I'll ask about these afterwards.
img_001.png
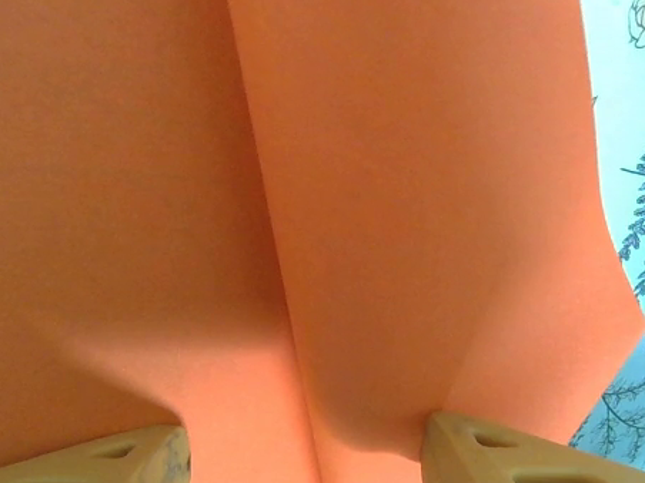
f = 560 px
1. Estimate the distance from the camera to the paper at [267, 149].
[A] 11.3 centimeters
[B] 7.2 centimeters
B
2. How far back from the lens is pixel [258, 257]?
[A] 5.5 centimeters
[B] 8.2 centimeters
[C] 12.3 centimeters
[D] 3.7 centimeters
B
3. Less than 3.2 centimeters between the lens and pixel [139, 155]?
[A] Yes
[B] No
B
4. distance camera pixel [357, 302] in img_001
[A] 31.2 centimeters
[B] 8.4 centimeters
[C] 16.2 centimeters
B
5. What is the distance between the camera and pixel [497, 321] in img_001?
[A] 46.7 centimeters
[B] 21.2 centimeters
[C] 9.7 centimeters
C
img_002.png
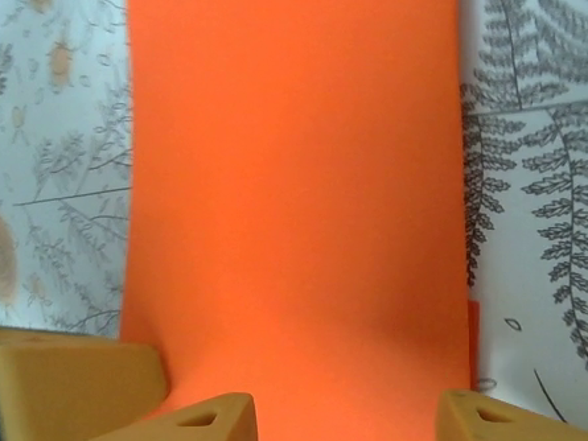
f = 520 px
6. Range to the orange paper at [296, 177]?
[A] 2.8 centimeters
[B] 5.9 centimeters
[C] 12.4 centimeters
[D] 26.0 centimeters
C
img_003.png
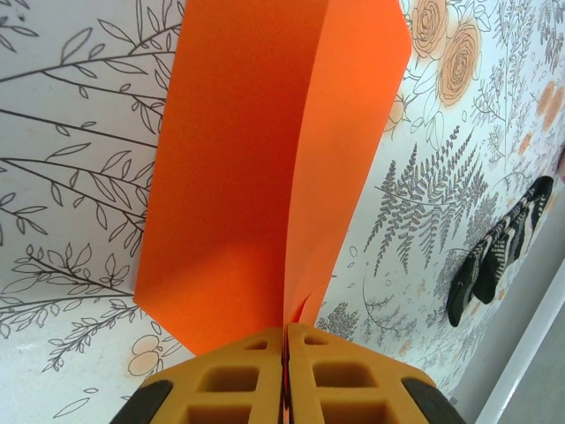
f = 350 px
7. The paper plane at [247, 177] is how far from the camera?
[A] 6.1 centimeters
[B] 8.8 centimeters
B
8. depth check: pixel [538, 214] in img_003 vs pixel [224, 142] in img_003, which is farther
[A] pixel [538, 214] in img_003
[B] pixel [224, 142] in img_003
A
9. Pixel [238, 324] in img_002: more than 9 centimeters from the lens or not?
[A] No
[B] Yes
B
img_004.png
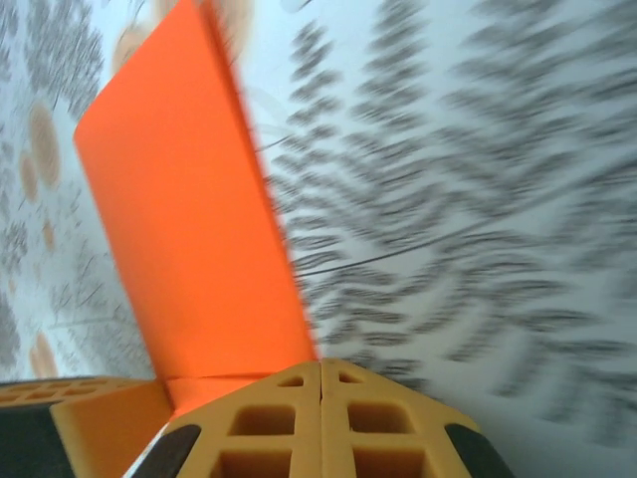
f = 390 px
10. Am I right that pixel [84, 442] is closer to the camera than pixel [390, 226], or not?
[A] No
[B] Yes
A
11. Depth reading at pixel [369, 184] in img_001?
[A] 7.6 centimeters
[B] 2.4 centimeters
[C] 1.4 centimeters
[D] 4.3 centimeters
A
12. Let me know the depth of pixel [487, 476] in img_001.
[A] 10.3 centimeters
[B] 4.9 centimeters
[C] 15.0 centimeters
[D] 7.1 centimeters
D
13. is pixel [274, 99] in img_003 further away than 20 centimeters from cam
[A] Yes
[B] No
B
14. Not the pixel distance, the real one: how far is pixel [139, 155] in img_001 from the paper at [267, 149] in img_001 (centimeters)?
1.6 centimeters
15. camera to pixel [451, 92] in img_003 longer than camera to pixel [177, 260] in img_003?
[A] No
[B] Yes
B
